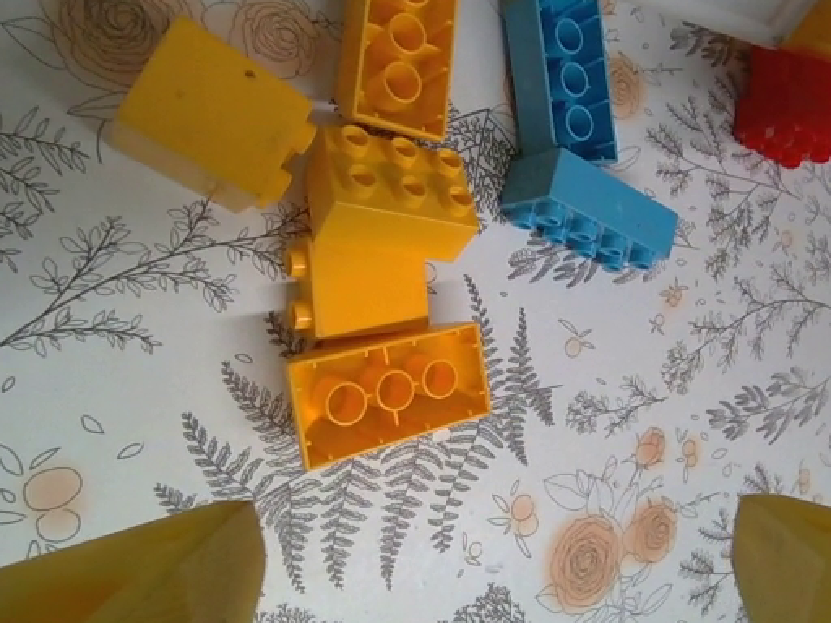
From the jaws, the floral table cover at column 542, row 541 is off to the right as seen in the photo.
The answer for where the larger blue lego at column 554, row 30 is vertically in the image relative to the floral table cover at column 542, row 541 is up.
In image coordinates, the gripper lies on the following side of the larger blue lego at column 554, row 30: left.
